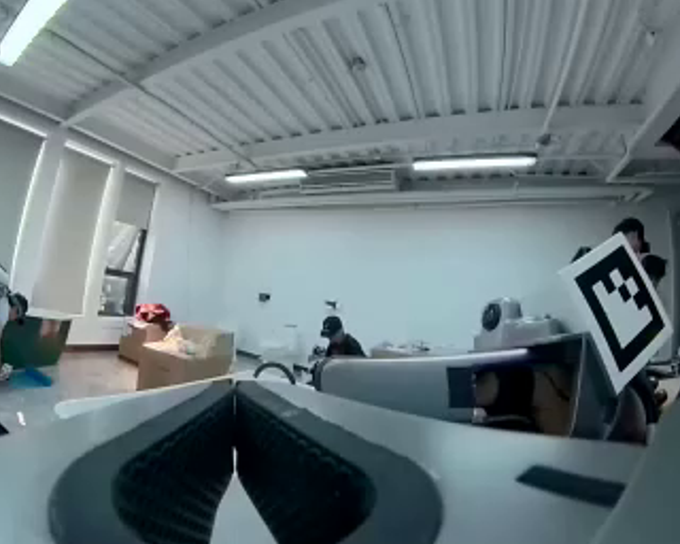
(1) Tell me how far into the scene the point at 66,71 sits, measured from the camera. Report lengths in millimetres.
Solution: 1891 millimetres
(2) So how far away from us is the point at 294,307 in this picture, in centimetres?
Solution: 504.3 centimetres
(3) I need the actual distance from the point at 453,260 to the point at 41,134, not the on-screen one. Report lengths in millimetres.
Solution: 5503 millimetres
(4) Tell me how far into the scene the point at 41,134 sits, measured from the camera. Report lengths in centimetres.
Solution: 241.0 centimetres
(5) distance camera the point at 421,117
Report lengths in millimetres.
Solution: 3061 millimetres
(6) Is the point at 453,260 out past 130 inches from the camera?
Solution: yes
